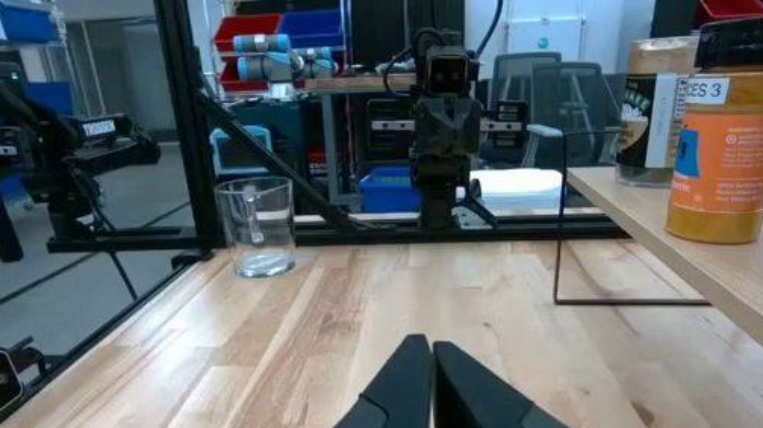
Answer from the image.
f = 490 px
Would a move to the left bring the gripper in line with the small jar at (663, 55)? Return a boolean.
False
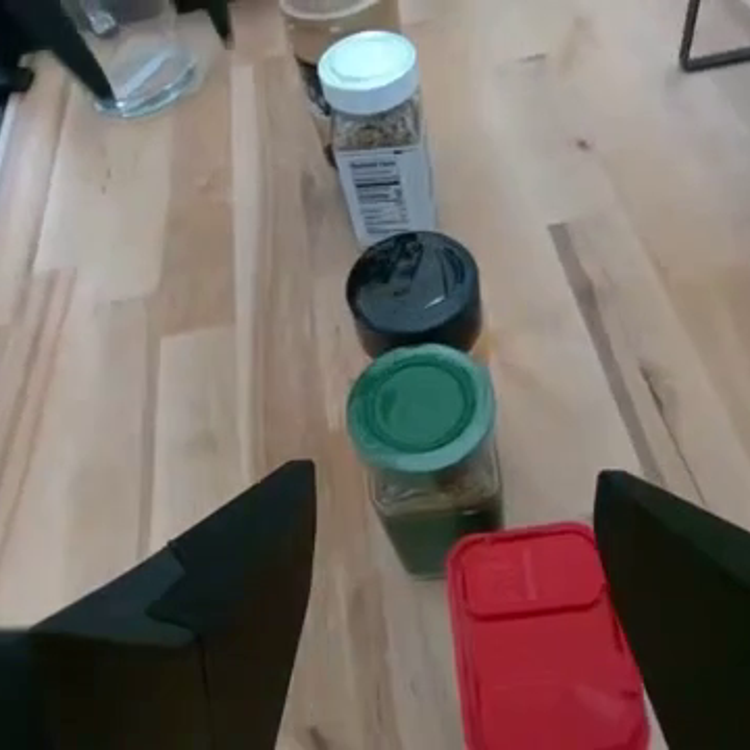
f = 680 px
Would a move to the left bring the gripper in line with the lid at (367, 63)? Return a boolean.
True
